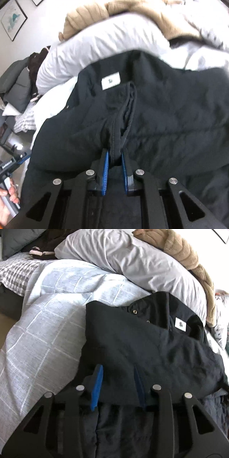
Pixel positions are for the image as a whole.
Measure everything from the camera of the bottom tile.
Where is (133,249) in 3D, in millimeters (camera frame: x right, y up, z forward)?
(72, 368, 300)

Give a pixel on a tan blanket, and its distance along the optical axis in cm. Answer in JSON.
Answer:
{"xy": [193, 264], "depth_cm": 30.3}

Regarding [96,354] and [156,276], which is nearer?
[96,354]

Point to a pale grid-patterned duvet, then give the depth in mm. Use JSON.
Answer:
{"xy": [40, 327], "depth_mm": 168}

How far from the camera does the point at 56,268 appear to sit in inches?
10.77

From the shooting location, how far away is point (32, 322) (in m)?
0.166

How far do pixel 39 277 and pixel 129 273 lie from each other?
1.130 ft

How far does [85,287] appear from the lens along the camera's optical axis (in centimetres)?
28.4

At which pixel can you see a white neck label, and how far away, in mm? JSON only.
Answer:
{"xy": [180, 324], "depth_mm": 329}

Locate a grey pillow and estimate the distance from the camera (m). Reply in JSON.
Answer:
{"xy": [140, 262], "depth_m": 0.324}

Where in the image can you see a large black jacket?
(154, 348)

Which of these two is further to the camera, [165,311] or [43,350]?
[165,311]

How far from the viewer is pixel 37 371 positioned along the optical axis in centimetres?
13.1

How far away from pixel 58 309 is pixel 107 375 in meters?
0.173

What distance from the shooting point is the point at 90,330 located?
0.172m

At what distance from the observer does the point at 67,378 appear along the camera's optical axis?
0.466 ft

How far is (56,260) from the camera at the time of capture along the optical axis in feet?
0.913

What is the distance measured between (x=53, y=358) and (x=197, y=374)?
0.299m

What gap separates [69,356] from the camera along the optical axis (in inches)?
6.39

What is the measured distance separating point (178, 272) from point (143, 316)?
29.4cm

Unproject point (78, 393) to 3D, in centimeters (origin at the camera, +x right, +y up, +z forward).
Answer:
(-2.7, -3.6, 7.1)

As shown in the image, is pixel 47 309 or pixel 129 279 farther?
pixel 129 279
